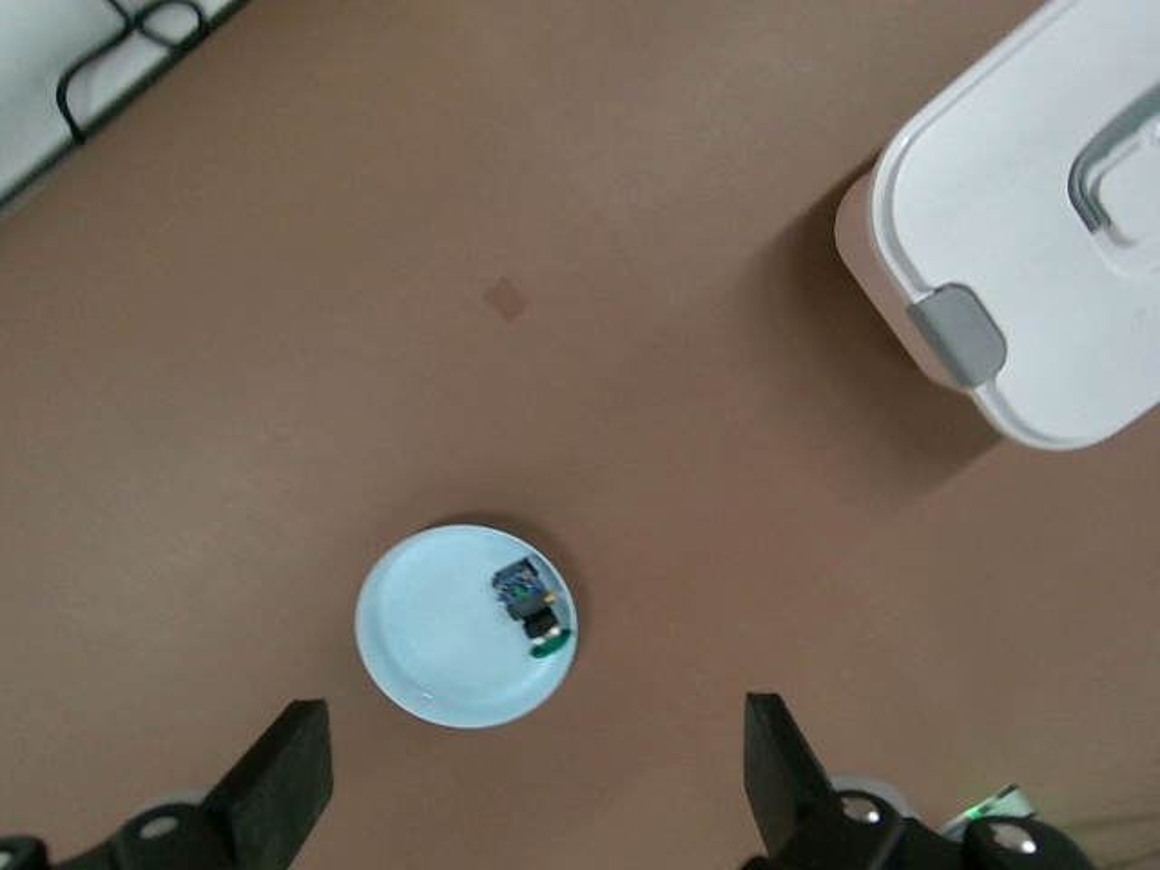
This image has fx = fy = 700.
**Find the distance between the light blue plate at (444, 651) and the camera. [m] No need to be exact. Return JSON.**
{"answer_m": 0.61}

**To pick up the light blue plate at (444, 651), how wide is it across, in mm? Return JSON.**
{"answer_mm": 187}

